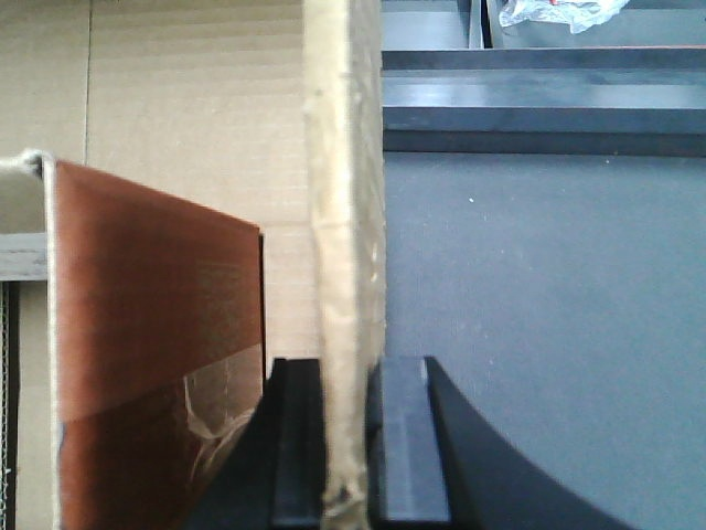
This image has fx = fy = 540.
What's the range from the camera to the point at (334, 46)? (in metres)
0.078 m

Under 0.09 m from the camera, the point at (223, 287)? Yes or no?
No

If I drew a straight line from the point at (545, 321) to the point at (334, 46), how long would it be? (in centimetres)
54.9 cm

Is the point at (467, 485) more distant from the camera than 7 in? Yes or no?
No

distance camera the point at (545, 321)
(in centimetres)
57.5 cm

